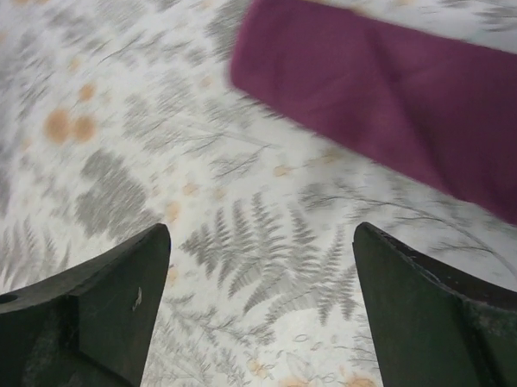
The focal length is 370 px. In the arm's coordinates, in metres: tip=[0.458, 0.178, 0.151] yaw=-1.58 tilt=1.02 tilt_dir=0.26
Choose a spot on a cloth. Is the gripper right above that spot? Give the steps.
Cloth: at (482, 119)
Going straight down, the gripper lands at: (340, 224)
Offset right in the image ~ 0.095 m
Offset up in the image ~ 0.066 m
Image right, in the arm's axes = (cos(yaw), sin(yaw)) = (cos(-1.58), sin(-1.58)) = (-0.009, -1.000)
Image up, in the arm's axes = (-sin(yaw), cos(yaw)) = (1.000, -0.009)
Move = offset right * image right + offset up * image up = 0.095 * (-0.009, -1.000) + 0.066 * (1.000, -0.009) = (0.065, -0.096) m
Goal = tip + move = (0.458, 0.178) + (0.065, -0.096) = (0.523, 0.082) m
Distance to move = sqrt(0.065**2 + (-0.096)**2) = 0.116 m
Lined up (within 0.02 m)? 0.116 >= 0.02, so no
